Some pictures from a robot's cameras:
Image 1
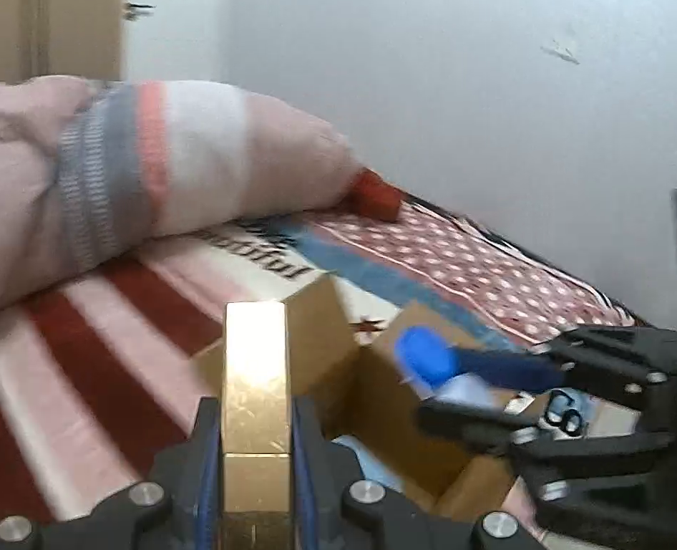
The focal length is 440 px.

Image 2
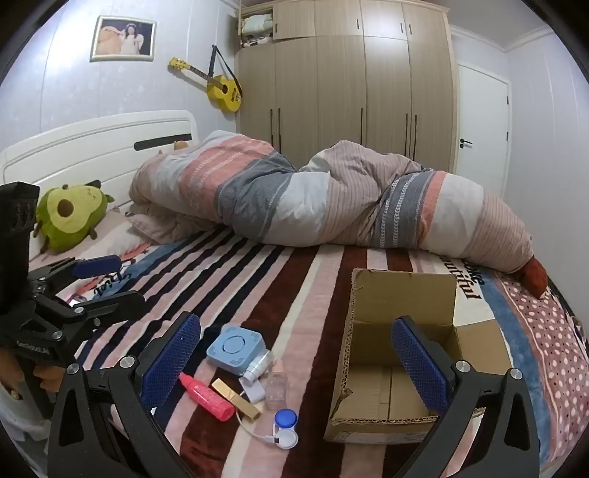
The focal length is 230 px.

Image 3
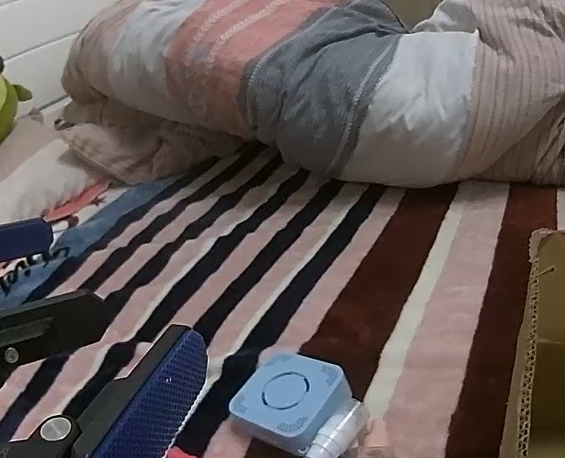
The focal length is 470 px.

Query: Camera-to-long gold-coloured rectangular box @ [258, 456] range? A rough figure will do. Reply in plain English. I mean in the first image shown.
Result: Its depth is about 0.10m.
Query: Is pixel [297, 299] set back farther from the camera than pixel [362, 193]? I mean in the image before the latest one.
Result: no
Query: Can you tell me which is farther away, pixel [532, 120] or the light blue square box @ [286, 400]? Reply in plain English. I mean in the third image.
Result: Pixel [532, 120] is more distant.
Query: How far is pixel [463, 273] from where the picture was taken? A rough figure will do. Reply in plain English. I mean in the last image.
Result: I'd estimate 0.49m.
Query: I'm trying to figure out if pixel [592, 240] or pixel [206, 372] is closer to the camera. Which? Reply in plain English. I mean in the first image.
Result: Pixel [206, 372].
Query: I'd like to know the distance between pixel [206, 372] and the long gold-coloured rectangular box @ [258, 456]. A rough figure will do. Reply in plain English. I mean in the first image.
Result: Around 0.17m.
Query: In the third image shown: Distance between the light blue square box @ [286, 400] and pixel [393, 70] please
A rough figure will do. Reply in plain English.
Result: approx 0.46m
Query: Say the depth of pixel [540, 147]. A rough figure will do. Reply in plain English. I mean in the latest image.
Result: Its depth is about 0.58m.
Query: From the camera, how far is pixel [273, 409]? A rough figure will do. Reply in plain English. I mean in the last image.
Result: It's 0.35m away.
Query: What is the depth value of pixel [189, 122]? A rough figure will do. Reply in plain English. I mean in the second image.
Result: It's roughly 1.33m from the lens.
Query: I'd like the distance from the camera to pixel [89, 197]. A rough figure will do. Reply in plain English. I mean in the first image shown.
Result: About 0.53m from the camera.
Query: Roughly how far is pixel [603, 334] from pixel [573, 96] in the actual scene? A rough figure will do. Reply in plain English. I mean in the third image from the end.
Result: It's about 1.82m.
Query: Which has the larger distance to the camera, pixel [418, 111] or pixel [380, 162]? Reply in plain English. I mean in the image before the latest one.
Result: My answer is pixel [418, 111].
